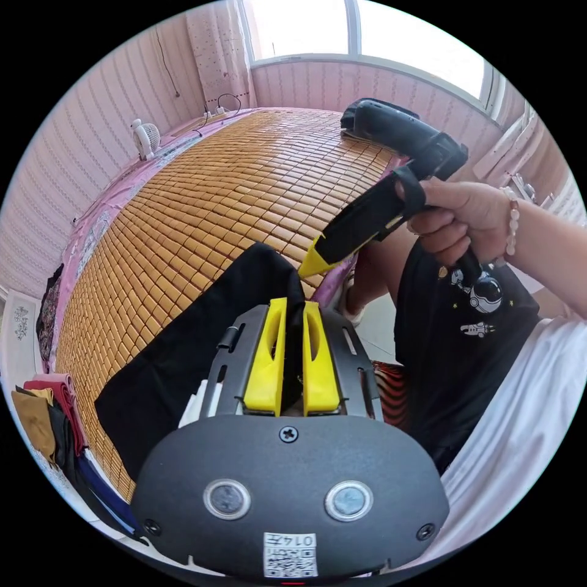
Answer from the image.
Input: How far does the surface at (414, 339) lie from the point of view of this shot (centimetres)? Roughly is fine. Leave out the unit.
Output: 18
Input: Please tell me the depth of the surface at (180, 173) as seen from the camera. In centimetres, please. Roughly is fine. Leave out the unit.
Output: 41
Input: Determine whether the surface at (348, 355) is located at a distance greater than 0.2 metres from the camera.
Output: no
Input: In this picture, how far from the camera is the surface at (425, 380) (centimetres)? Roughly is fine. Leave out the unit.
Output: 16
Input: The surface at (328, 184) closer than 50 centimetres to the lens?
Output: yes
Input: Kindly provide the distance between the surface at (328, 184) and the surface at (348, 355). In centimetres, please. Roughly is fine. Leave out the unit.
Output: 36
